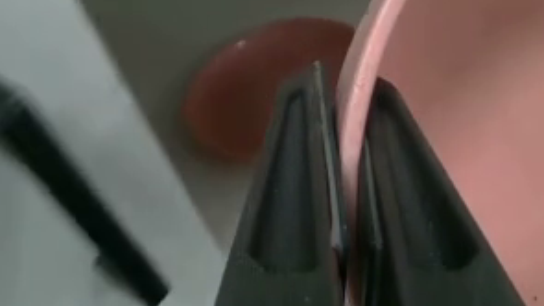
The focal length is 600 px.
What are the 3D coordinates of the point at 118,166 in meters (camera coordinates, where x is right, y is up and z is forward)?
(-0.044, -0.004, 0.174)

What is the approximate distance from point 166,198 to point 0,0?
8.8 centimetres

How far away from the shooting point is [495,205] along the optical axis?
150mm

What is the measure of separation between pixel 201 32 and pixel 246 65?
84 mm

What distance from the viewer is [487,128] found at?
14.6cm

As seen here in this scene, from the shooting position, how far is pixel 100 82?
15.6cm

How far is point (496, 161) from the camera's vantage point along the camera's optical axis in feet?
0.486

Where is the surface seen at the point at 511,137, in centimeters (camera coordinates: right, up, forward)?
(6.0, 0.4, 14.8)

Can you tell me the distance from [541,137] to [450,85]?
0.031 metres

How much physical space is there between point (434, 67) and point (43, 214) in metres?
0.106

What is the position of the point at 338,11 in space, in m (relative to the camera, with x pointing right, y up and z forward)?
(0.063, 0.132, 0.558)

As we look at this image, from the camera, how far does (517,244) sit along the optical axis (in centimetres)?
15.2

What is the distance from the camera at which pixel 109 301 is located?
19.5cm

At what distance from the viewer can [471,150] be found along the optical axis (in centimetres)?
14.6

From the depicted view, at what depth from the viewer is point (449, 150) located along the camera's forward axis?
14.4 cm

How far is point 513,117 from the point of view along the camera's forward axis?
0.147 meters
